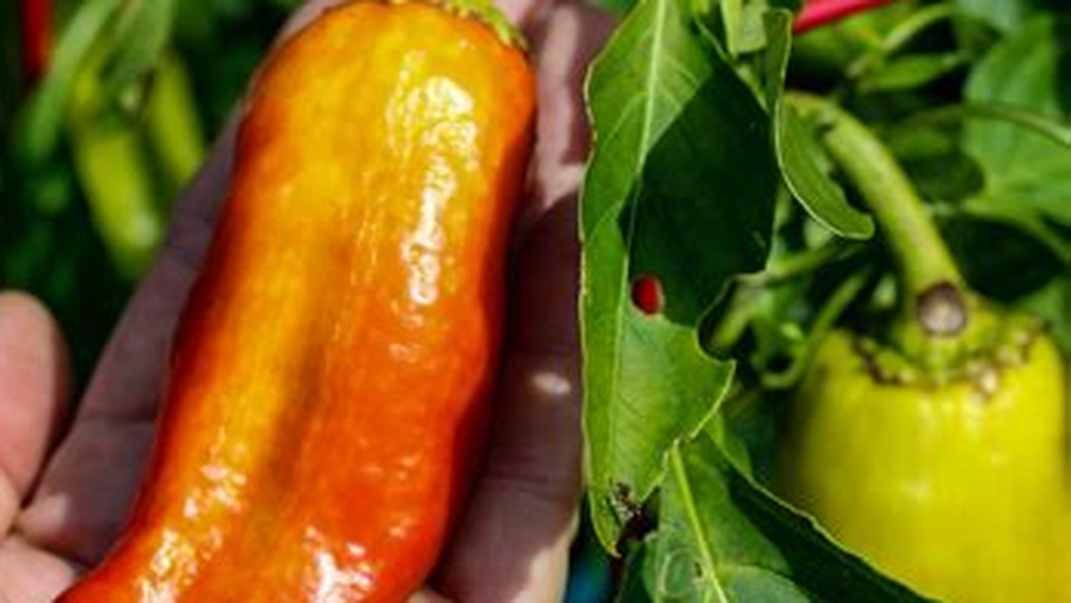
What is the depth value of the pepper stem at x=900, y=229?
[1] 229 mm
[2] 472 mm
2
